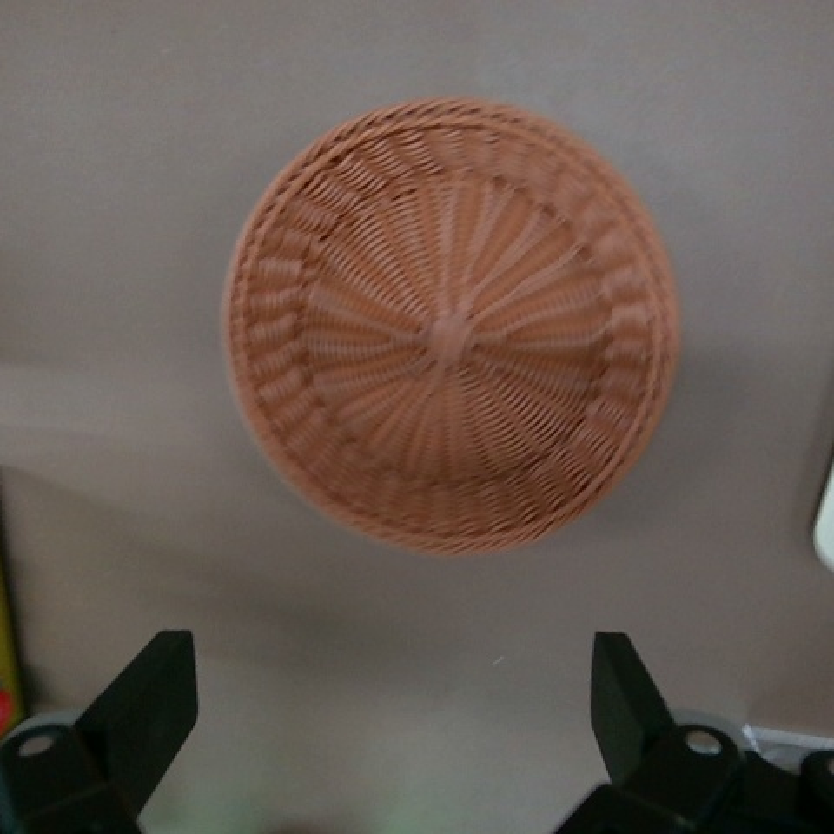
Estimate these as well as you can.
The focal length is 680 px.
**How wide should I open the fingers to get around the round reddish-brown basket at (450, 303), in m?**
0.290

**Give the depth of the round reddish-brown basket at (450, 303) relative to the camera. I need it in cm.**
47.2

